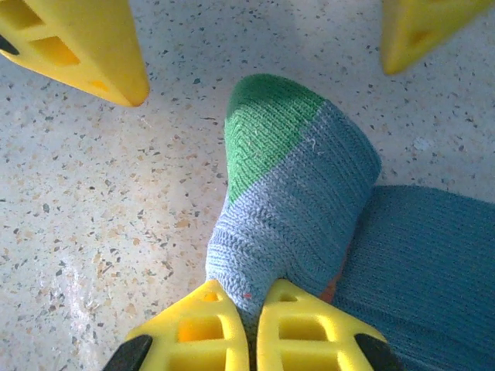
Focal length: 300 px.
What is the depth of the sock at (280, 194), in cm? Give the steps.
Real size ≈ 6.8 cm
Edges: (236, 304), (320, 97)
Size in the image = √((320 - 236)² + (304 - 97)²) = 223 px
Depth = focal length · real size / size in the image = 300 · 6.8 / 223 = 9.1 cm
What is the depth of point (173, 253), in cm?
12.3
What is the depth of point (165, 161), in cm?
13.9
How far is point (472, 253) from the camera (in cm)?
11.9
